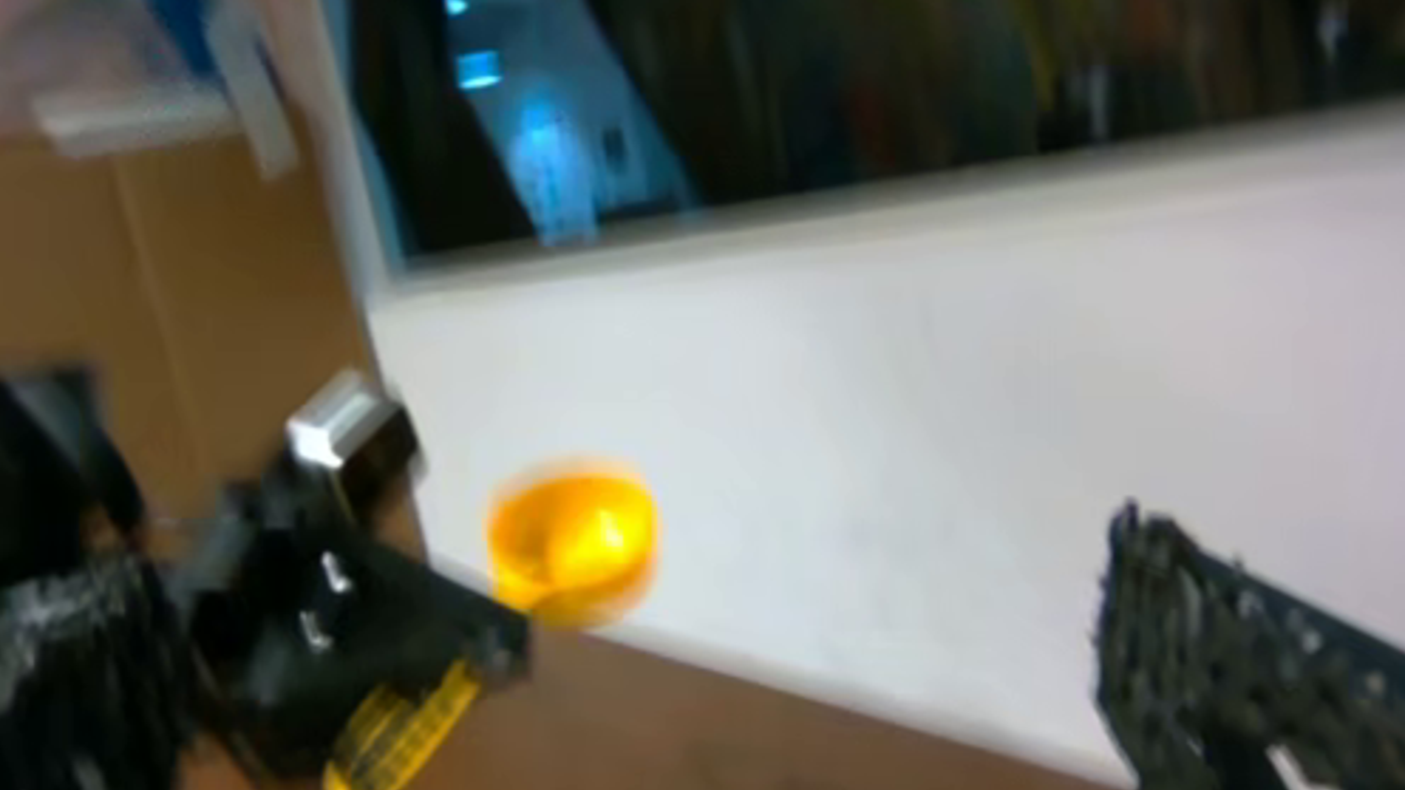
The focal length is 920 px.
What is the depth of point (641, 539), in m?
0.333
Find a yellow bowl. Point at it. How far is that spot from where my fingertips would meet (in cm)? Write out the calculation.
Where the fingertips would meet: at (612, 635), depth ≈ 9.5 cm
Yellow bowl: at (570, 530), depth ≈ 35.6 cm
Forward = object depth - fingertip depth = 35.6 - 9.5 = 26.1 cm
Right of the fingertips ≈ -1.7 cm
Down from the fingertips ≈ 5.5 cm
Total distance = √(forward² + right² + down²) = √(26.1² + (-1.7)² + 5.5²) = 26.7 cm
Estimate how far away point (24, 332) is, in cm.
84.9
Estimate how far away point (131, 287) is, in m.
0.913
